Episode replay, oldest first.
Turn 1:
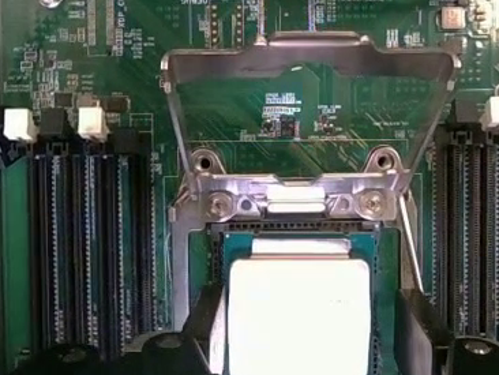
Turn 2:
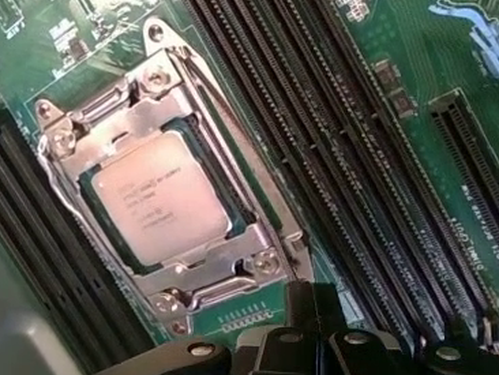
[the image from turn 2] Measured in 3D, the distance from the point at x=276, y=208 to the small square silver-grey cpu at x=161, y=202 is 3.9 centimetres.
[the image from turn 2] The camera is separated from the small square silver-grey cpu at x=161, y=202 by 18.1 centimetres.
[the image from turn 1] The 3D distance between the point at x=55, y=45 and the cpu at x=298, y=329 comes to 11.4 centimetres.
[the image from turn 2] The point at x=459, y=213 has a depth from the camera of 15.4 centimetres.
